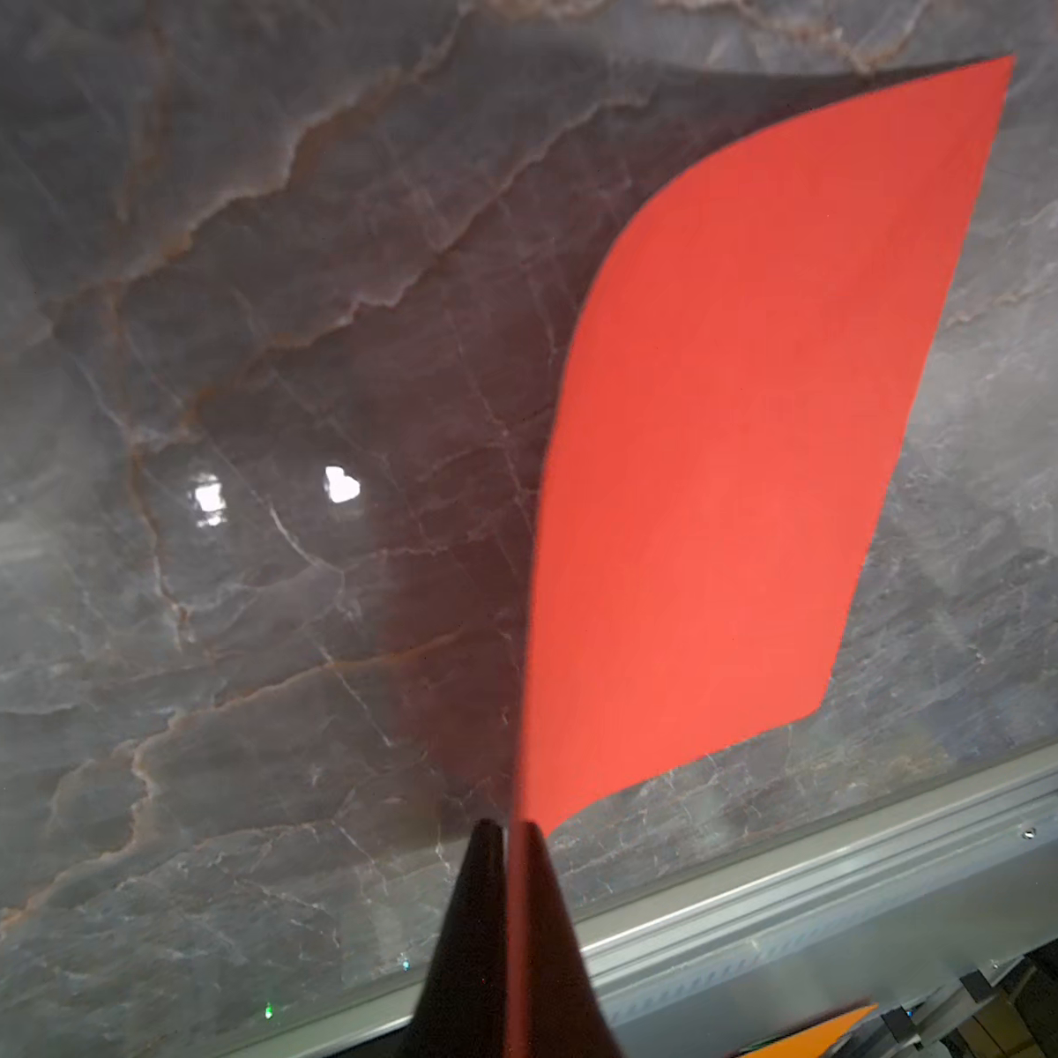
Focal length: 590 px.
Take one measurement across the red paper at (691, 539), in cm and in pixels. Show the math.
Physical size ≈ 18.7 cm
Edges: (615, 791), (823, 108)
Apparent size = √((823 - 615)² + (791 - 108)²) = 714 px
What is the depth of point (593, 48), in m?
0.086
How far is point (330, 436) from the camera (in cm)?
10.6
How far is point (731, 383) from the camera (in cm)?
12.4
